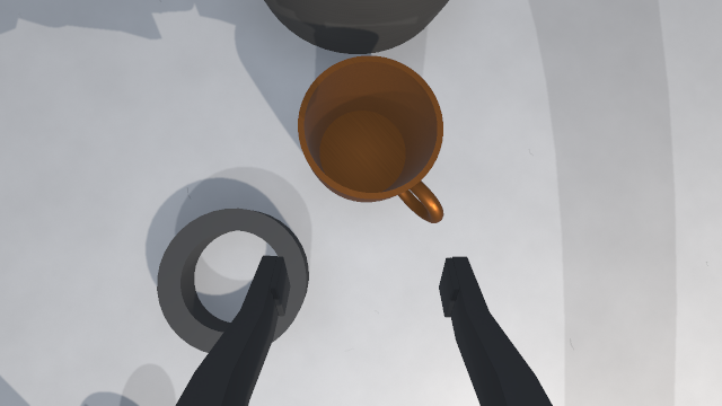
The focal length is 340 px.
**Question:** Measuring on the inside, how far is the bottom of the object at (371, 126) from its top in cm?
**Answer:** 8

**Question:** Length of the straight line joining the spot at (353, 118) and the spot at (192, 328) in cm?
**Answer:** 21

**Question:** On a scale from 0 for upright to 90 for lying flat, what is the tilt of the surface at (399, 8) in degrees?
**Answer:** 7

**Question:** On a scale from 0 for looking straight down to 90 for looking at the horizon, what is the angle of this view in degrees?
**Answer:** 6

